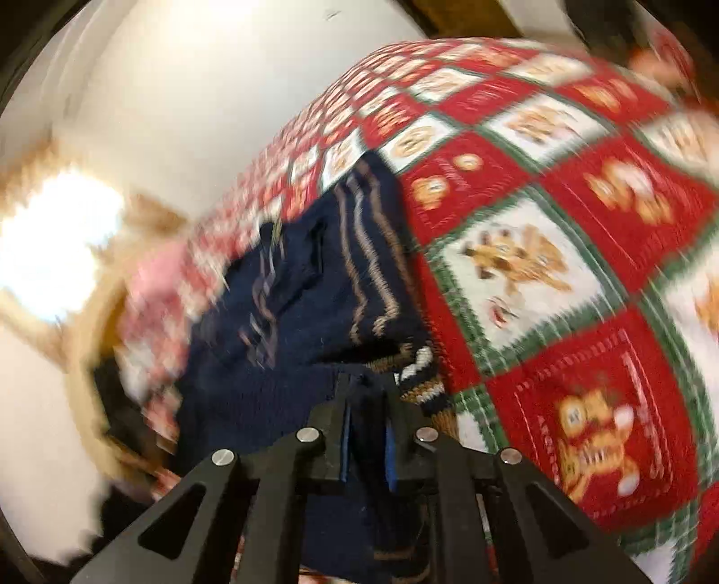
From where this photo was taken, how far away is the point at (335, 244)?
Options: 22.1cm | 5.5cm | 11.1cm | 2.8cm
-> 22.1cm
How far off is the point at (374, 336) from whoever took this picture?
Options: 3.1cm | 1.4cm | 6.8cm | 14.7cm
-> 14.7cm
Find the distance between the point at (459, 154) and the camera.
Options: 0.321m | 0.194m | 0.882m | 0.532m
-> 0.194m
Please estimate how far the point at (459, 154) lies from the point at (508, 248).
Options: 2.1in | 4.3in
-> 4.3in
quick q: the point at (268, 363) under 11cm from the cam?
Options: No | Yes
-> No
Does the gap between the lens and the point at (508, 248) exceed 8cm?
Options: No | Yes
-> Yes
